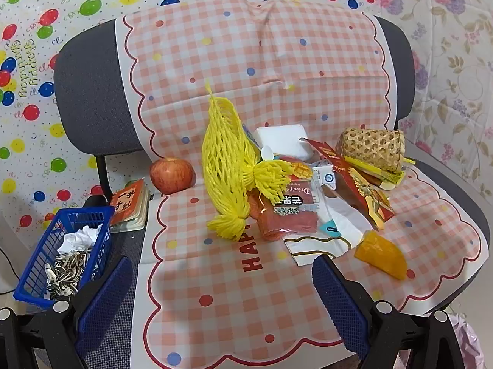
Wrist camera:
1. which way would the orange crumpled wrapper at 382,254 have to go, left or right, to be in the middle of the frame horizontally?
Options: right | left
left
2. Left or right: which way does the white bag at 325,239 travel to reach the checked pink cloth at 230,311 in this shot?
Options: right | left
left
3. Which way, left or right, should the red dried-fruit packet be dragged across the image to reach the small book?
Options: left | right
left
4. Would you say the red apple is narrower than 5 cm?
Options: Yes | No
No
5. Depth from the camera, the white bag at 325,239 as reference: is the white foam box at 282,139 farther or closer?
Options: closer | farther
farther
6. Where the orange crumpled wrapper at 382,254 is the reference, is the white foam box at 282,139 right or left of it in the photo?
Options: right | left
left
